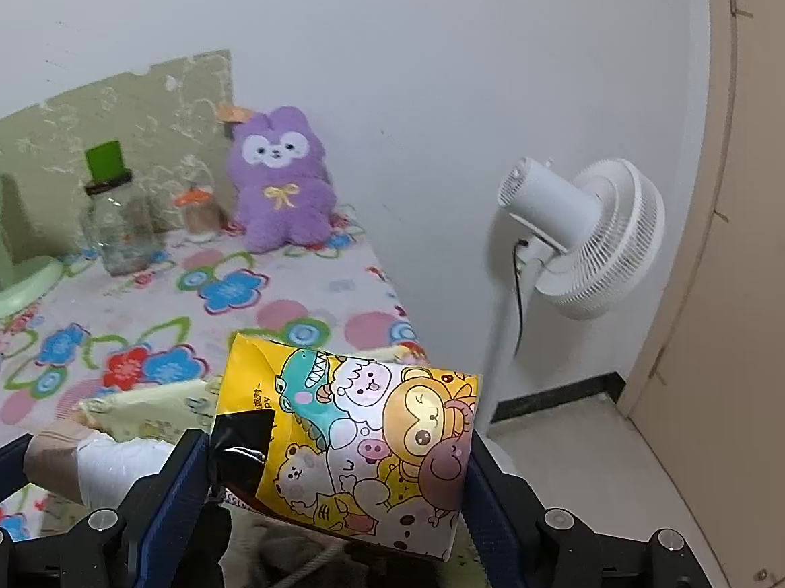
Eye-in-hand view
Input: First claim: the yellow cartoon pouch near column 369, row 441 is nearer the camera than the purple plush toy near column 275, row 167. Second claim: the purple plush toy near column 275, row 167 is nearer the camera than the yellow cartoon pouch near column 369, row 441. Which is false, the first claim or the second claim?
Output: the second claim
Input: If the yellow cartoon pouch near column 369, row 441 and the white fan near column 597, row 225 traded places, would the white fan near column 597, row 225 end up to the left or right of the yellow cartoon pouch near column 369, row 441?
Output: left
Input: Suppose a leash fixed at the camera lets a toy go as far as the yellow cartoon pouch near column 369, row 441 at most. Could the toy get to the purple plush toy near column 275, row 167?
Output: no
